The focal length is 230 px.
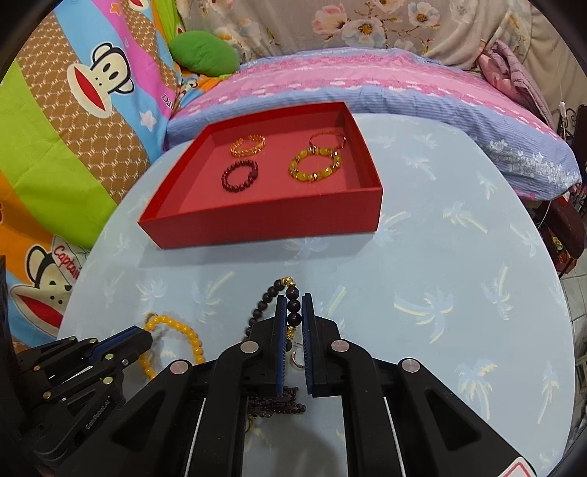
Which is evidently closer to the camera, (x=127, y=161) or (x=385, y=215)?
(x=385, y=215)

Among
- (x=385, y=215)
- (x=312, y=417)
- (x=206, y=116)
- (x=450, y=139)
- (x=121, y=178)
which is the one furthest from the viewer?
(x=206, y=116)

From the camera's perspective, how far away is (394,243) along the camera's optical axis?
19.1 cm

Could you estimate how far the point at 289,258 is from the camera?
0.20 m

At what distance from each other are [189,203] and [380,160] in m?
0.26

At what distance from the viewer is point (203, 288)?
0.20 meters

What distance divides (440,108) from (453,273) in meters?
0.40

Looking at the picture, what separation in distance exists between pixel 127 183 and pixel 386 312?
506mm

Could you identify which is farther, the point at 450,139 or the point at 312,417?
the point at 450,139

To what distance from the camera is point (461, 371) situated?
0.374ft

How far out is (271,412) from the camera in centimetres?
12.5

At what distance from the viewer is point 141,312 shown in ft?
0.64

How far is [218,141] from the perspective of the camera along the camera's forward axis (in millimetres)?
368

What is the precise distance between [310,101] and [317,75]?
220 mm

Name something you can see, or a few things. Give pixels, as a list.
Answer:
- dark bead bracelet (271, 294)

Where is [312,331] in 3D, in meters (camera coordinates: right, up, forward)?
(0.007, -0.035, 0.089)

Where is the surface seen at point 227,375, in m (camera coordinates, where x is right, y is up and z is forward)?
(-0.022, -0.042, 0.063)

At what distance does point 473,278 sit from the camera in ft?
0.50
